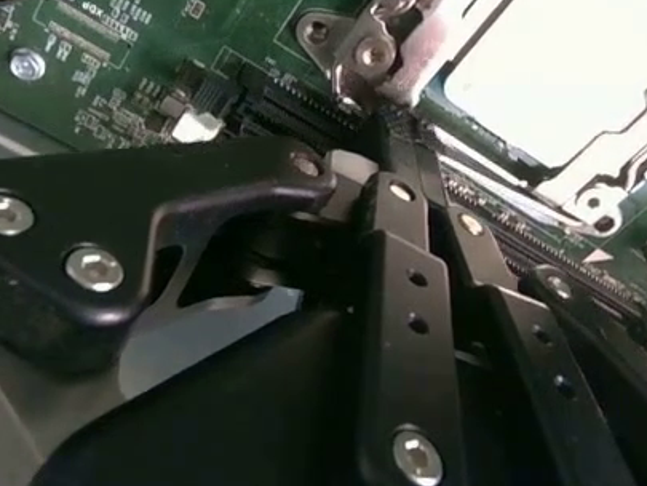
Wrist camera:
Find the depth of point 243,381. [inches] Estimated at 2.9 in.
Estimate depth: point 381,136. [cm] 13.8 cm from the camera.
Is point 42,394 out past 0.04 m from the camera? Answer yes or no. yes
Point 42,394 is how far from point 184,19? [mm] About 97 mm apart.
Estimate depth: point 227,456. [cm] Around 6.4 cm.
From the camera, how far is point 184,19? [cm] 14.0 cm.
